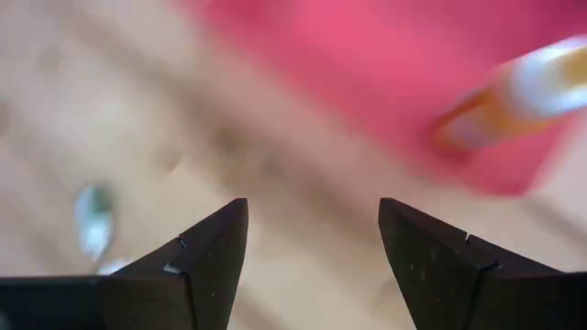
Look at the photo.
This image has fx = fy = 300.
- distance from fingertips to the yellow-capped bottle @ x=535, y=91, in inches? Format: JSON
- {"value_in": 3.8}
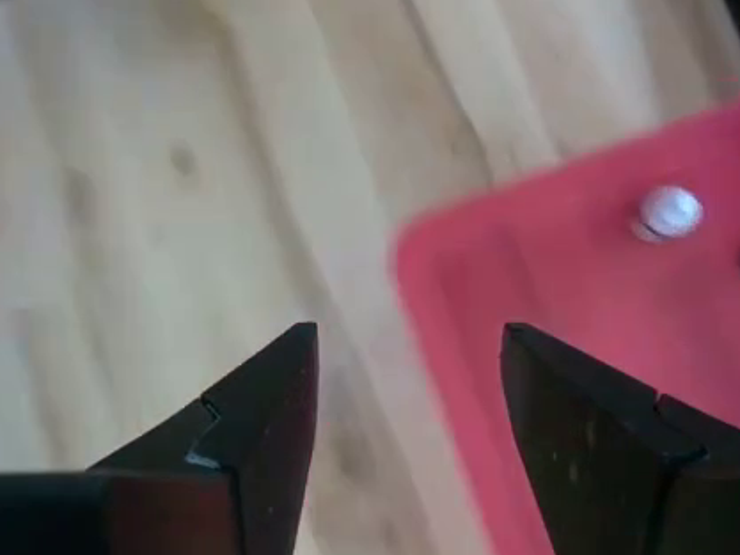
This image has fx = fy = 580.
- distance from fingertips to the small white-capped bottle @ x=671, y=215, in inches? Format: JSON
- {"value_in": 6.5}
